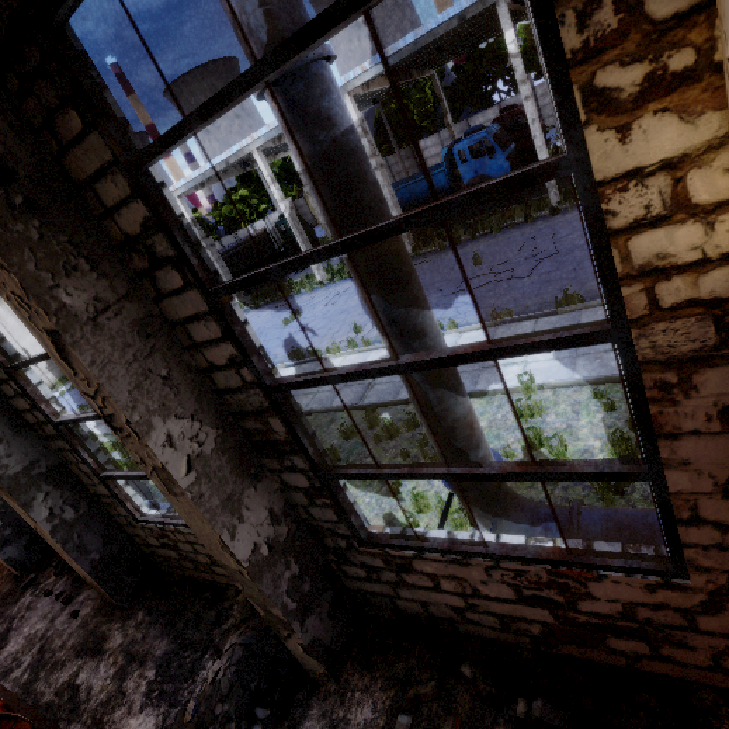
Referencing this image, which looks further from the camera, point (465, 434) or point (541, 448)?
point (541, 448)

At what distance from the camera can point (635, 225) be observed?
6.94 ft

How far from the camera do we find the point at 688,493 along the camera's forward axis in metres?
2.83

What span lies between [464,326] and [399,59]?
1243cm

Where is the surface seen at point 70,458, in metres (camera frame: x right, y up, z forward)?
(-4.56, -1.45, 7.01)

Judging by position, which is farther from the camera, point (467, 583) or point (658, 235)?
point (467, 583)

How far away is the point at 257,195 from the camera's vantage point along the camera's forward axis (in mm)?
50059

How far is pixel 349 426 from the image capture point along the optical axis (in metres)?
10.7

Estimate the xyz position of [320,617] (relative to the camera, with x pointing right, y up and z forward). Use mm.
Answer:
(-487, -2806, 5106)

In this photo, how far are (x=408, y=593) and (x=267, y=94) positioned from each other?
5.04 m

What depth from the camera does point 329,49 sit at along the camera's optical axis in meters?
3.39

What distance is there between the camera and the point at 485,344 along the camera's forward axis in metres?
2.93

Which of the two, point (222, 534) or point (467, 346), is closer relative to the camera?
point (467, 346)

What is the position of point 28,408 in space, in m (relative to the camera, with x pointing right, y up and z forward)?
(-4.91, -0.62, 6.57)

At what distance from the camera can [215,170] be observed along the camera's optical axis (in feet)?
79.9

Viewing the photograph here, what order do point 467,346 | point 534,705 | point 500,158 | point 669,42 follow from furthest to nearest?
point 500,158 → point 534,705 → point 467,346 → point 669,42

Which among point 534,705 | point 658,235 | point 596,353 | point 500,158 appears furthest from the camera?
point 500,158

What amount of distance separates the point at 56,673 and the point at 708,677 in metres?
8.72

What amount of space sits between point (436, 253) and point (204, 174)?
14.2 metres

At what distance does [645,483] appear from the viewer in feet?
20.0

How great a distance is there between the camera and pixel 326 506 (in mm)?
4680

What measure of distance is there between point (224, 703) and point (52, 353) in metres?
4.46

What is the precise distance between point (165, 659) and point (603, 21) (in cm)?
833
